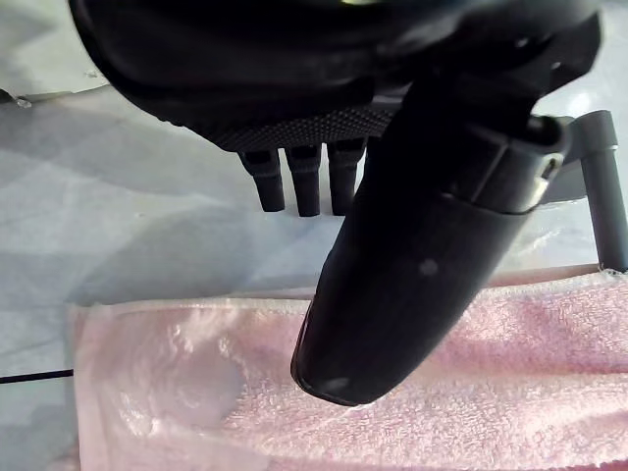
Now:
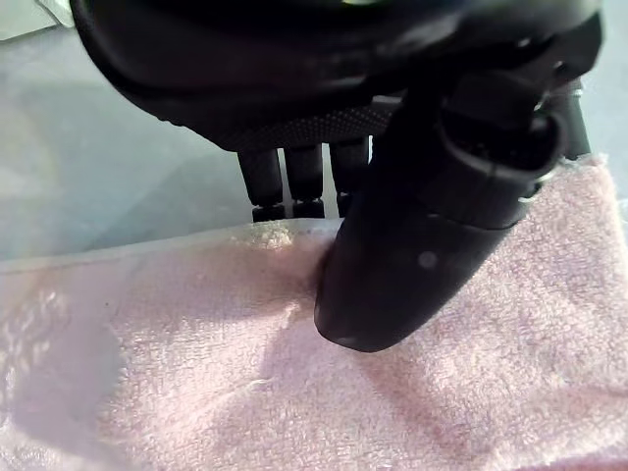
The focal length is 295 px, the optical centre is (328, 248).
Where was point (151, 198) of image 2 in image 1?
[259, 211]
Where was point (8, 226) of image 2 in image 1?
[154, 224]
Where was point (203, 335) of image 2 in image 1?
hidden
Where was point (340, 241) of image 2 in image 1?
on the gripper
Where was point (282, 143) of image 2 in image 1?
on the gripper
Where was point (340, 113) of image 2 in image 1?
on the gripper
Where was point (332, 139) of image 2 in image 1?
on the gripper
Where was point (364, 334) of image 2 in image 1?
on the gripper
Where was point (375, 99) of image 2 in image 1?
on the gripper
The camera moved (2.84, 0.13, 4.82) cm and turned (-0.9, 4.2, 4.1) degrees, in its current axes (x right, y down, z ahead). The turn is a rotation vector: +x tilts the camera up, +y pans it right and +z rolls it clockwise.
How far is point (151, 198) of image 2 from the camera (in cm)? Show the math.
Same point in image 1: (259, 211)
Lens distortion: small
Without the rotation = (259, 211) rotated by (0.9, -4.2, -4.1) degrees = (233, 211)
Disparity in x = 233 - 151 = 82 px
Pixels from centre = 233 - 328 = -95 px
Depth = (focal length * move right - pixels from centre * move ahead) / disparity = (295 * 2.84 - (-95) * 4.82) / 82 = (837.8 - (-457.9)) / 82 = 1295.7 / 82 = 15.8 cm
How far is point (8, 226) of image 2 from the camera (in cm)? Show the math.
Same point in image 1: (154, 224)
Lens distortion: small
Without the rotation = (154, 224) rotated by (0.9, -4.2, -4.1) degrees = (122, 232)
Disparity in x = 122 - 8 = 114 px
Pixels from centre = 122 - 328 = -206 px
Depth = (focal length * move right - pixels from centre * move ahead) / disparity = (295 * 2.84 - (-206) * 4.82) / 114 = (837.8 - (-992.92)) / 114 = 1830.72 / 114 = 16.1 cm
